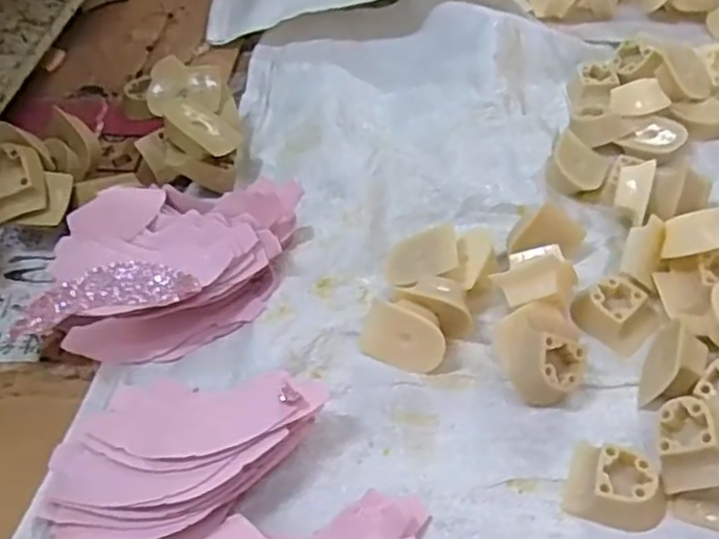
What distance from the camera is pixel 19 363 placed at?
447 mm

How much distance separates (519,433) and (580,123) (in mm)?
257

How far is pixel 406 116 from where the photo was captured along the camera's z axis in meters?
0.586

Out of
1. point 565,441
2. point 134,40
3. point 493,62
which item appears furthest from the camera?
point 134,40

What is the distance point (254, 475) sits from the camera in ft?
1.213

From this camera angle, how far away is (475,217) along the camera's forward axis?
50.8 centimetres

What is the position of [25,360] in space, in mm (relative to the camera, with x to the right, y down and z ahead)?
(-208, 57, 450)

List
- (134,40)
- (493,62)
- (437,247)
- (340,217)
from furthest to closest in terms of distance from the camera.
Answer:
(134,40), (493,62), (340,217), (437,247)

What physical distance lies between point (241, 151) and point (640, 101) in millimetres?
311

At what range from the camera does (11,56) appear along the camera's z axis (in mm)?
590

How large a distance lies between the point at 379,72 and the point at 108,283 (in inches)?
12.30

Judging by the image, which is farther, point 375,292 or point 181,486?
point 375,292

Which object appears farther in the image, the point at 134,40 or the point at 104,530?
the point at 134,40

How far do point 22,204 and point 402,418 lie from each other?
292 mm

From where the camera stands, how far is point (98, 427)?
1.275 ft

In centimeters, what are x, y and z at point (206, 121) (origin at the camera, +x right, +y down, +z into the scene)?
(-11.1, -10.7, 52.4)

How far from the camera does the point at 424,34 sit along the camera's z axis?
647 mm

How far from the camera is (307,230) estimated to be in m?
0.494

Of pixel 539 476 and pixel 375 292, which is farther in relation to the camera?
pixel 375 292

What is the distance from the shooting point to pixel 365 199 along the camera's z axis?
1.660ft

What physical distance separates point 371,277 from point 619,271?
0.159 metres

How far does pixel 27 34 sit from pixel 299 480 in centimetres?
45.8

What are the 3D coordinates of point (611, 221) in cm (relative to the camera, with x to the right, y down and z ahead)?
(17.5, -3.4, 50.4)
